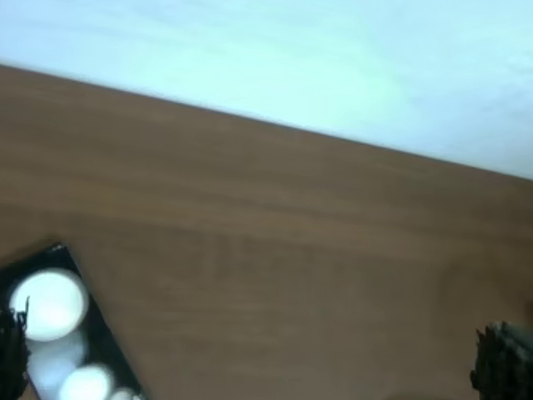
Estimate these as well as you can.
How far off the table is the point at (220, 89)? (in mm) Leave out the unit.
42
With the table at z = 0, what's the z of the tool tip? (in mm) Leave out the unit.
353
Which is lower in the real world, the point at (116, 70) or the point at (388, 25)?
point at (116, 70)
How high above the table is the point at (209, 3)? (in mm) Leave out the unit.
154
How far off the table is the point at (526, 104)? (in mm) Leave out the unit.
141
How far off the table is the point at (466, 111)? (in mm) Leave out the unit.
103
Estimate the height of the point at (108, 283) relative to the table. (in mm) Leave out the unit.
0
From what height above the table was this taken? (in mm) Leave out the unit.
447
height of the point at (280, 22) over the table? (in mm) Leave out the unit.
156
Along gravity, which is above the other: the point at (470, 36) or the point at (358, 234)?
point at (470, 36)
